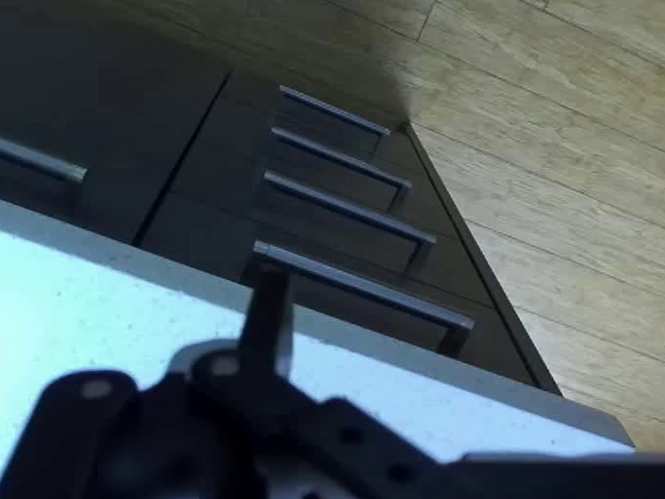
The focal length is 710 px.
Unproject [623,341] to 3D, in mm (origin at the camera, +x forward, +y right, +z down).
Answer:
(1547, 640, 201)

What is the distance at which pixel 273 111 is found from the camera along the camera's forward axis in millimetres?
985

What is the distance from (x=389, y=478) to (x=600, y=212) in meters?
1.431

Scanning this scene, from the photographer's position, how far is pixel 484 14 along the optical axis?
1.245 m

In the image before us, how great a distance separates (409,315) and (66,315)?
238mm

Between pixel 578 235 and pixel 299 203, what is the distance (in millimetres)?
916

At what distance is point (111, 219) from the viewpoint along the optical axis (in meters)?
0.486

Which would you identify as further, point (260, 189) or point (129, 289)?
point (260, 189)

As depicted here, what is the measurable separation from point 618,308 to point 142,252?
1.308 meters

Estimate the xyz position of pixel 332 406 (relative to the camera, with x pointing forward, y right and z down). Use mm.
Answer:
(99, 0, 22)

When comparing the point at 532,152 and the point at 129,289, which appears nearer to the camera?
the point at 129,289

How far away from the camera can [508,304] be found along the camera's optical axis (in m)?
0.676

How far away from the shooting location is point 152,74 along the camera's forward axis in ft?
2.905

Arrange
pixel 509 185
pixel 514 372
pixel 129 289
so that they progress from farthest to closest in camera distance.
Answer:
pixel 509 185 → pixel 514 372 → pixel 129 289

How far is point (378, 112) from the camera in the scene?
51.59 inches

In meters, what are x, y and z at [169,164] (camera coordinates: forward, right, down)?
(0.628, -0.144, -0.076)

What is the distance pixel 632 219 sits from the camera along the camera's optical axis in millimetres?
1418

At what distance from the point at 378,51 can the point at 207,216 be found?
802mm

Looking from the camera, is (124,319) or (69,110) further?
(69,110)

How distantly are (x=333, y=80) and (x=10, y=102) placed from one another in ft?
2.486

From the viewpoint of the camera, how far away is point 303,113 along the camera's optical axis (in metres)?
1.066

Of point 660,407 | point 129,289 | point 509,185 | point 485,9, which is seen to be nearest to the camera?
point 129,289

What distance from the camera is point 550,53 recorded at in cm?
127.4
